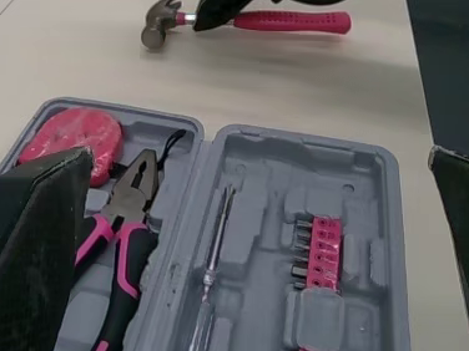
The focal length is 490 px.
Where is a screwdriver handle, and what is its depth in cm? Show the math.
Pixel: (334, 21)
Edges: (233, 21), (351, 23)
Apparent span = √((351 − 233)² + (23 − 21)²) = 118 px
Actual span ≈ 10.2 cm
Depth = focal length × actual span ÷ apparent span = 490 × 10.2 ÷ 118 = 42.4 cm
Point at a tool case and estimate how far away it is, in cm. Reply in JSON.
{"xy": [290, 177], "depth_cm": 32.4}
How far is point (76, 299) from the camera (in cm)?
25.6
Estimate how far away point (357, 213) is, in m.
0.30
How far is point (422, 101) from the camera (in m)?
0.39
